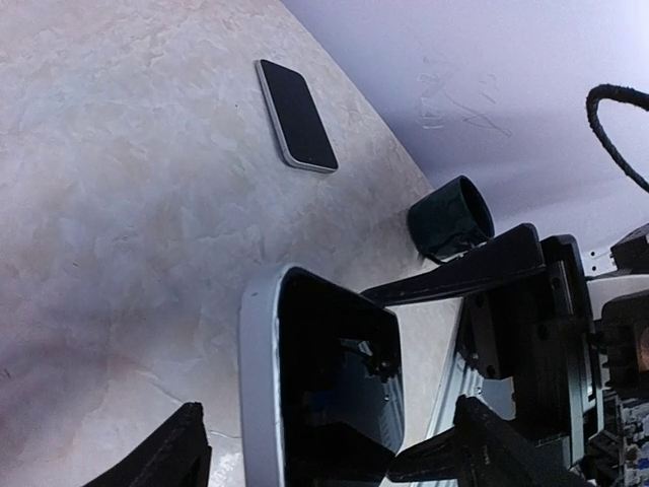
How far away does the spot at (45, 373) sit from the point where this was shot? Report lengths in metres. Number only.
0.135

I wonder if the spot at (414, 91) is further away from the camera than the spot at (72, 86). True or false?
True.

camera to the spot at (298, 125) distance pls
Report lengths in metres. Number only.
0.354

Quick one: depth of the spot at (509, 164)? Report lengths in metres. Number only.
0.562

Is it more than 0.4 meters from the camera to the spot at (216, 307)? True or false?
False.

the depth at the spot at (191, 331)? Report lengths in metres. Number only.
0.206

